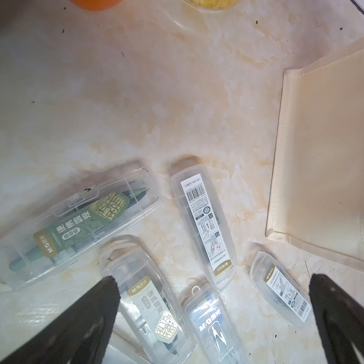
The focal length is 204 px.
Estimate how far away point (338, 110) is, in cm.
23.9
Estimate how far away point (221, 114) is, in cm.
25.6
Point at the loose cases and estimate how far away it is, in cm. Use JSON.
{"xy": [203, 226], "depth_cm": 22.4}
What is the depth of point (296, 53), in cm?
31.9
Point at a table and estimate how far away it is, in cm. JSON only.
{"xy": [76, 95], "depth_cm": 18.6}
